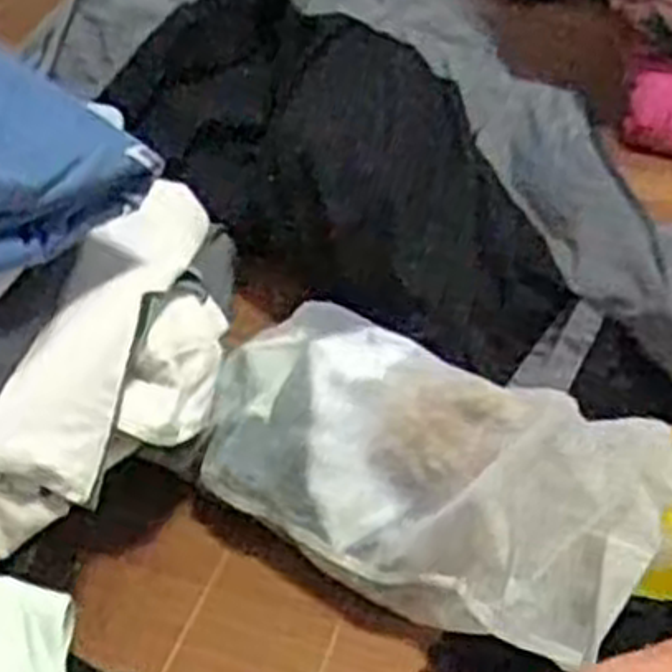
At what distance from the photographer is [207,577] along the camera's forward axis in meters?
0.718

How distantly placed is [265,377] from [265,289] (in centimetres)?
24.4

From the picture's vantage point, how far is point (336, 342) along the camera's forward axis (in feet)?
2.404

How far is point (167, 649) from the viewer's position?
0.677 m

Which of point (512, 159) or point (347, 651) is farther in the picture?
point (512, 159)

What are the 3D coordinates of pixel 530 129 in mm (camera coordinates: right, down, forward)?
(135, -144, 861)

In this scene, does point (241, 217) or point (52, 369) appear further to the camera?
point (241, 217)

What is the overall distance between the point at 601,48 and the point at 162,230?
69.6 cm

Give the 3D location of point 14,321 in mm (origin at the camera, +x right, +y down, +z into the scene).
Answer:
(-168, -8, 625)

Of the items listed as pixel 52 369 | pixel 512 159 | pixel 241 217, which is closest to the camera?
pixel 52 369

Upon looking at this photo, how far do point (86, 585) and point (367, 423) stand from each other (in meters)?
0.185

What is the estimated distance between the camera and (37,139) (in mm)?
607

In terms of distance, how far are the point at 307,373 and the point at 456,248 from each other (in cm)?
17.9

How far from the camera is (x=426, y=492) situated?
2.196 feet

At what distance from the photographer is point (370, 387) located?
0.697m

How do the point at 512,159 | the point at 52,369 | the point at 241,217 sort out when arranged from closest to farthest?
1. the point at 52,369
2. the point at 512,159
3. the point at 241,217

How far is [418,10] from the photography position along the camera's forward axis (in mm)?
958

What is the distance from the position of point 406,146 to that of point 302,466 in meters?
0.277

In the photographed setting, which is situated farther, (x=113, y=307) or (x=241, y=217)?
(x=241, y=217)

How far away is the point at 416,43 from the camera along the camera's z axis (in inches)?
36.94

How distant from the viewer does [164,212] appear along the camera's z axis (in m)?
0.705

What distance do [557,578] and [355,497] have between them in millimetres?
138

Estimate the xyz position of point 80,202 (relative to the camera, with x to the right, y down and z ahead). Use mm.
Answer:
(-126, -66, 592)
